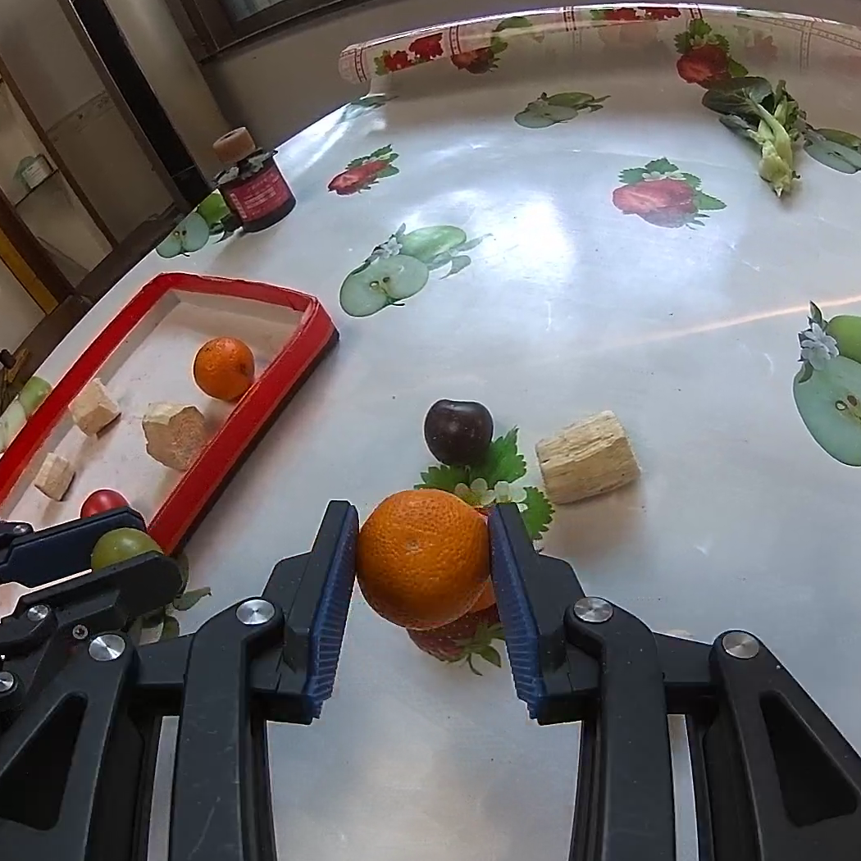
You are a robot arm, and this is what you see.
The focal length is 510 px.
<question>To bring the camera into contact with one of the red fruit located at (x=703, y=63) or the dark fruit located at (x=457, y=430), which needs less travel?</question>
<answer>The dark fruit</answer>
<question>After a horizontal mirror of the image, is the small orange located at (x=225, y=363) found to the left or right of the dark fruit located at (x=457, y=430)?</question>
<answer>Right</answer>
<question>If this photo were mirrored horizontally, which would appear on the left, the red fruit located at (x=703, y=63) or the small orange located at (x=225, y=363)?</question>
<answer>The red fruit</answer>
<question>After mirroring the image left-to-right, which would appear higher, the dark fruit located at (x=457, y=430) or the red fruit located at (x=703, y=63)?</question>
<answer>The red fruit</answer>
